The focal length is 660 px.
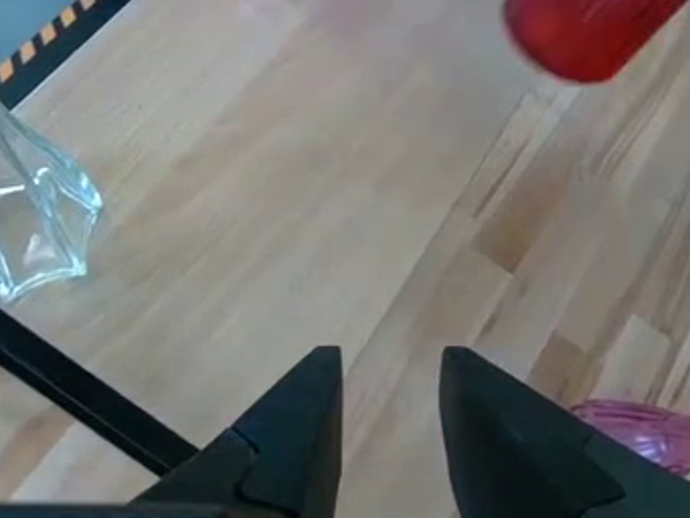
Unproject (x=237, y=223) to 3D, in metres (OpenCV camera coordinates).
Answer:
(-0.049, -0.016, 0.300)

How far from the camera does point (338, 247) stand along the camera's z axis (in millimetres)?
305

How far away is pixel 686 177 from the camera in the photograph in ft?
1.779

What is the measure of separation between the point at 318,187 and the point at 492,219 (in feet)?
0.718

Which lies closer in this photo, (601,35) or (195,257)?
(601,35)

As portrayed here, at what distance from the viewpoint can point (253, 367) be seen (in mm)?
277

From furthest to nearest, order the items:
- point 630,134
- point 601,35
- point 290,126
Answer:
point 630,134
point 290,126
point 601,35

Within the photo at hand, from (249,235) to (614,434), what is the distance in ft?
0.794

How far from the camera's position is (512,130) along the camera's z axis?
0.530 m

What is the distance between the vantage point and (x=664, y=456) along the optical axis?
1.124 feet

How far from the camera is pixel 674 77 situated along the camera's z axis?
0.582 metres

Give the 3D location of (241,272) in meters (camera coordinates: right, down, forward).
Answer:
(-0.046, 0.006, 0.292)

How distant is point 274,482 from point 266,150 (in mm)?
267

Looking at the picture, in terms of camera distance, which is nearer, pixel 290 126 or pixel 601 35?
pixel 601 35

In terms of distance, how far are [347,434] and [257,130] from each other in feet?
0.673

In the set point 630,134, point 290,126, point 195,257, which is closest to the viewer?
point 195,257

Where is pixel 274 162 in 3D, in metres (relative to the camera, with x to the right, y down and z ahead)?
(-0.034, -0.046, 0.315)

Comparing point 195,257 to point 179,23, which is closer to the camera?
point 195,257

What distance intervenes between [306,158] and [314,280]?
0.063 meters

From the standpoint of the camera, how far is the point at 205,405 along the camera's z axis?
0.879ft

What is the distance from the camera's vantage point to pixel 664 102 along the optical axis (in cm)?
56.8

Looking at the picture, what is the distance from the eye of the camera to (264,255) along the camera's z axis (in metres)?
0.297

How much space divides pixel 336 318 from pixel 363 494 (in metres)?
0.167
